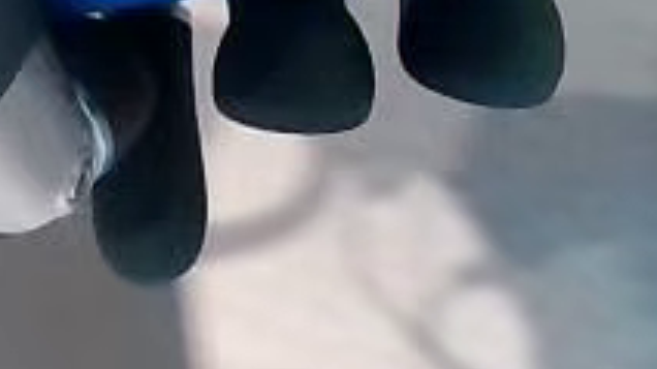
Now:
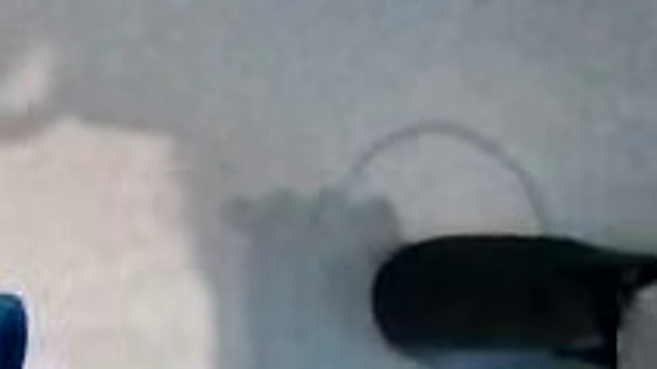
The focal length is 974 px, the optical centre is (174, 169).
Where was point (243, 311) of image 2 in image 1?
out of view
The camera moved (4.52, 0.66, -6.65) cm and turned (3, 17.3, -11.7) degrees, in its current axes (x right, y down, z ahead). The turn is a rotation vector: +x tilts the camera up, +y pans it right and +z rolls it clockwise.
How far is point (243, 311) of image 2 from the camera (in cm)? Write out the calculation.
Same point in image 1: out of view, so can't triangulate
Depth ~ 52.4 cm
